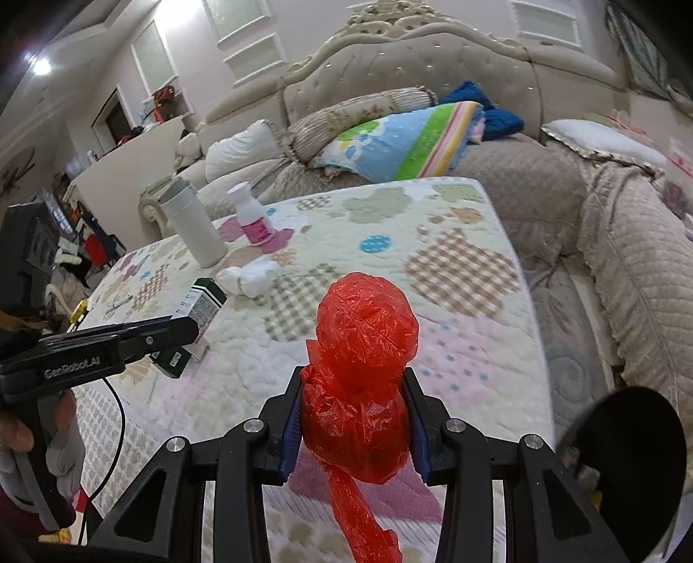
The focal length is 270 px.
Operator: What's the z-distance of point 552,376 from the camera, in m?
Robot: 0.586 m
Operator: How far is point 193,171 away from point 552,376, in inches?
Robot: 92.3 in
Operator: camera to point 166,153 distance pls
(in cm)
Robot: 145.5 cm
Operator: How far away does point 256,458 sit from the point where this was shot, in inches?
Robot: 2.6 in
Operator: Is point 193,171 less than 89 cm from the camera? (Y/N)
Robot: N
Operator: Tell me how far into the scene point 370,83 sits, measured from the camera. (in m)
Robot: 1.010 m
